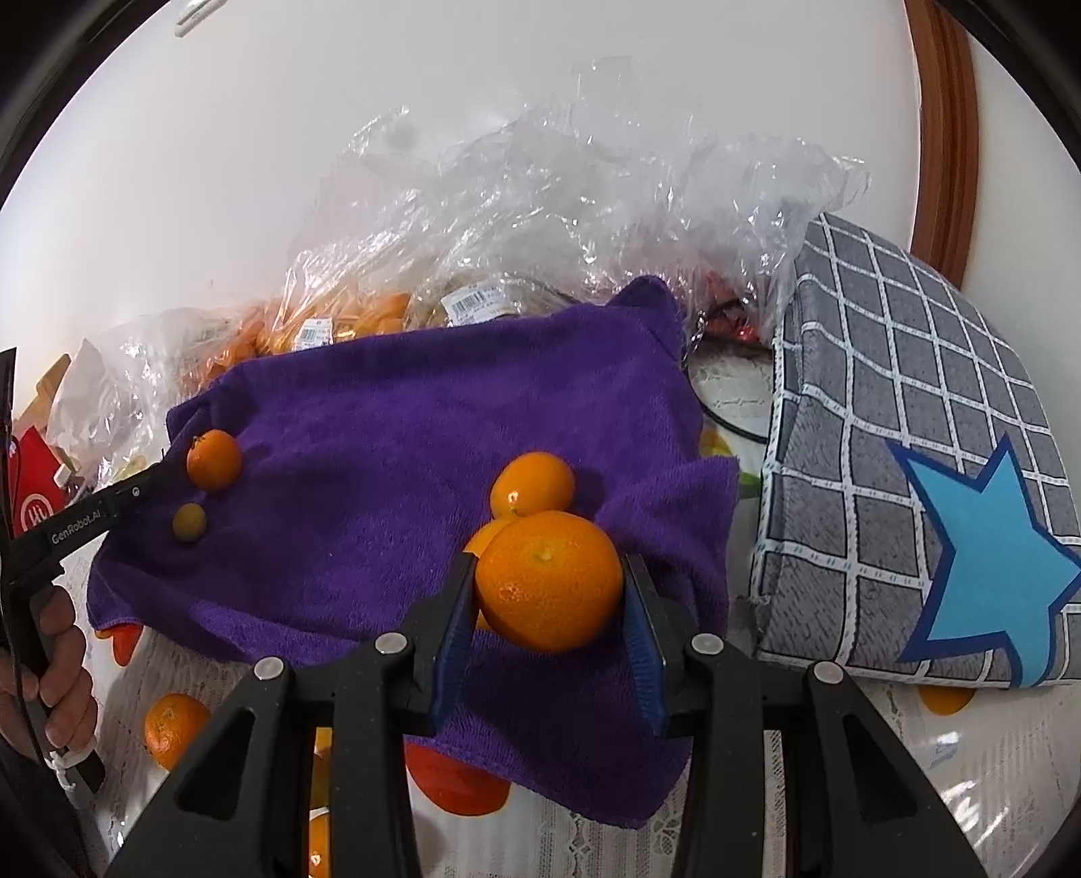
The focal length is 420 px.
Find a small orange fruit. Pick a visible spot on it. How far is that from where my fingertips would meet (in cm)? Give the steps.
Where the fingertips would meet: pixel (552, 573), depth ≈ 12.9 cm
Small orange fruit: pixel (549, 574), depth ≈ 10.0 cm
Forward = object depth − fingertip depth = 10.0 − 12.9 = -2.9 cm
Right of the fingertips ≈ -0.1 cm
Down from the fingertips ≈ -0.8 cm
Distance = √(forward² + right² + down²) = √((-2.9)² + (-0.1)² + (-0.8)²) = 3.0 cm
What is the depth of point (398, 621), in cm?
15.2
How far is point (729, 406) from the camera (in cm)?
22.8
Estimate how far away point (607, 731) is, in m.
0.093
